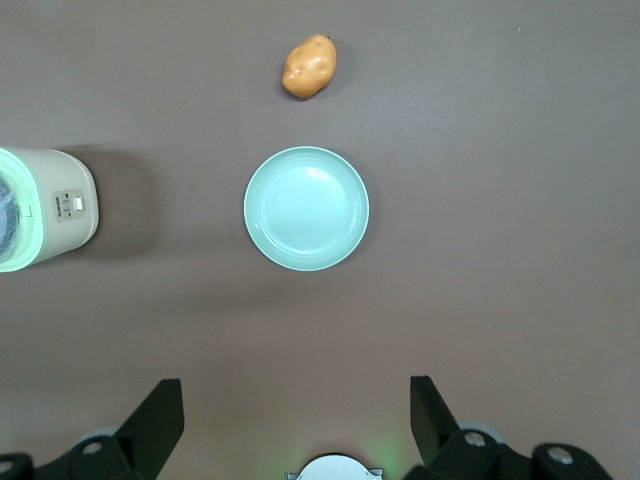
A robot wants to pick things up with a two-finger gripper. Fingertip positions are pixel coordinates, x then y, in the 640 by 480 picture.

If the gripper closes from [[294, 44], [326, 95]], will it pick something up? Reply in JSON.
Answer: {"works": true}

